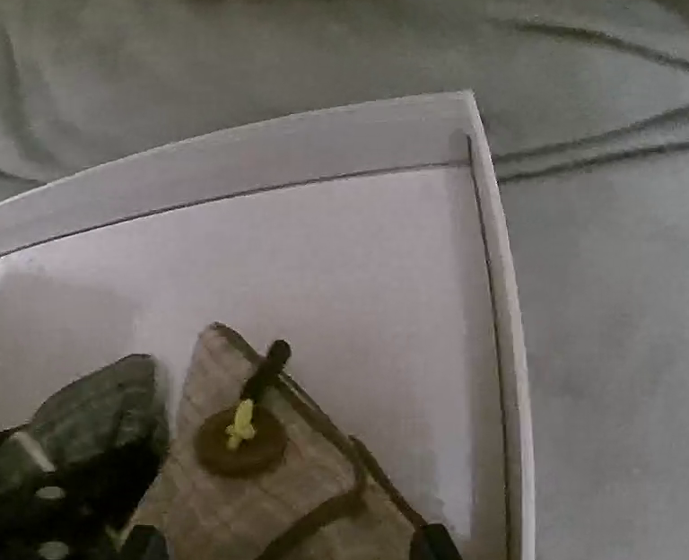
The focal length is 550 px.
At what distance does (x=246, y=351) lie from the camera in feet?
0.515

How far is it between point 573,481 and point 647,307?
72mm

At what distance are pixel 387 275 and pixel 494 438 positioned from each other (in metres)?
0.073

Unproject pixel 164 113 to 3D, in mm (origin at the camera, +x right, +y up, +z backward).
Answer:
(-77, 77, -229)

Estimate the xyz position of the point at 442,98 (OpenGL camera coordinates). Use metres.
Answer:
(0.038, 0.070, -0.201)

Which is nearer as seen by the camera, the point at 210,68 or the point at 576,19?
the point at 576,19

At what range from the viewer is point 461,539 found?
0.474ft

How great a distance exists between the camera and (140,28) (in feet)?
0.739

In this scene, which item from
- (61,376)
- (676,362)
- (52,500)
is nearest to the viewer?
(52,500)

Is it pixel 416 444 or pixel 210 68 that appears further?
pixel 210 68

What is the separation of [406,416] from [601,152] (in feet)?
0.483

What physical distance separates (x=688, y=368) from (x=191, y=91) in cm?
21.9

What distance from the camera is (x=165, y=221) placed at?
250 mm

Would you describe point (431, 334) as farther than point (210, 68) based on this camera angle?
No

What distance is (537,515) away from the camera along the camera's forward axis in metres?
0.146

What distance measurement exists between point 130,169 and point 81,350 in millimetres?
83

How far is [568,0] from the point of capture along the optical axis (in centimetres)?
18.3

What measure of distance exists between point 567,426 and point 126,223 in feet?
0.705

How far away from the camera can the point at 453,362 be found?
0.179 metres

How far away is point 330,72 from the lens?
210mm

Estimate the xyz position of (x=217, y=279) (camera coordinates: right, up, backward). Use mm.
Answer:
(-52, 1, -223)

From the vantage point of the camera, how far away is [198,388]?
15.0 centimetres

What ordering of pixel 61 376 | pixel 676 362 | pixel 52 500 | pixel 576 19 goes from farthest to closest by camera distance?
1. pixel 61 376
2. pixel 576 19
3. pixel 676 362
4. pixel 52 500
